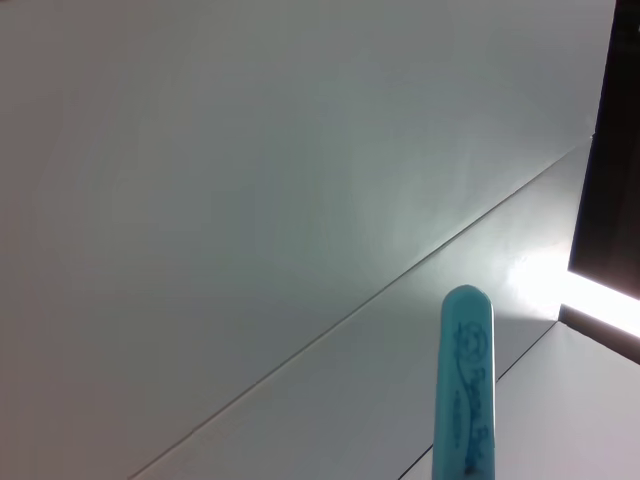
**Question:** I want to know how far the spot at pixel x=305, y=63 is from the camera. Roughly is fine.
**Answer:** 496 mm

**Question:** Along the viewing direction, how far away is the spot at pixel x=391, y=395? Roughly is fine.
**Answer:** 819 mm

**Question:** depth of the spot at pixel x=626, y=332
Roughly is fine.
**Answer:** 2644 mm

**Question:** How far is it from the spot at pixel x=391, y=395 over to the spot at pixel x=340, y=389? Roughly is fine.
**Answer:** 123 mm

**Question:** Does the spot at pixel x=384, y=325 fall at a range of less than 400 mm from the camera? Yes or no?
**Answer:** no

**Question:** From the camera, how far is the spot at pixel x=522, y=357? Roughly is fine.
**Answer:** 1122 mm

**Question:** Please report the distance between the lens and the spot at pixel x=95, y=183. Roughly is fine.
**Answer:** 414 mm

